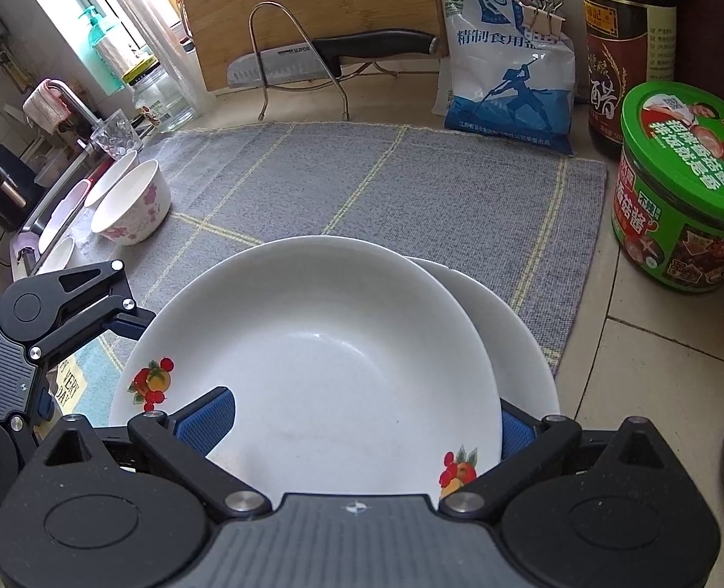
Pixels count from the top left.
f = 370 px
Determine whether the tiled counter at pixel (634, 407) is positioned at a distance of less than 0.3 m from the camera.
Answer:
yes
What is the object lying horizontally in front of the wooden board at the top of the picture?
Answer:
A knife with a black handle
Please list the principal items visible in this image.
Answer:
Plates, bowls, knife, cutting board, cloth mat, salt packet, bottle, tub, glass jar, gripper
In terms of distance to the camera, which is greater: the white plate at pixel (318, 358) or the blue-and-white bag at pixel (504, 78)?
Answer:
the blue-and-white bag
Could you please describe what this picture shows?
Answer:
A black gripper is positioned at a white plate decorated with fruit on a kitchen counter, with a grey cloth, bowls, a knife and food containers around it.
